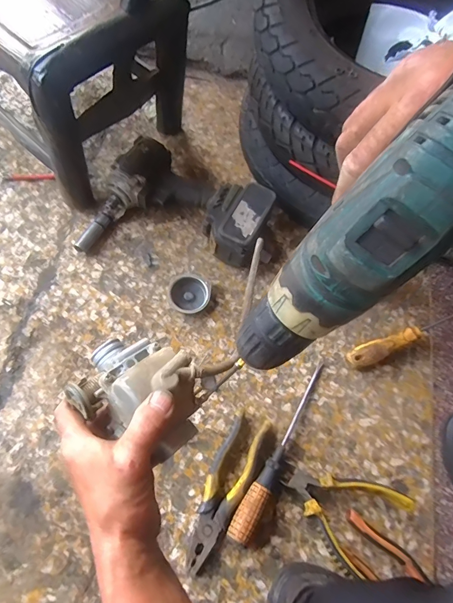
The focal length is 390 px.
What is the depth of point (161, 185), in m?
0.555
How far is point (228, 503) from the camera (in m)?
0.475
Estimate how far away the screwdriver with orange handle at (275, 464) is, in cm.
49.8
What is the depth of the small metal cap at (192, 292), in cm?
57.9
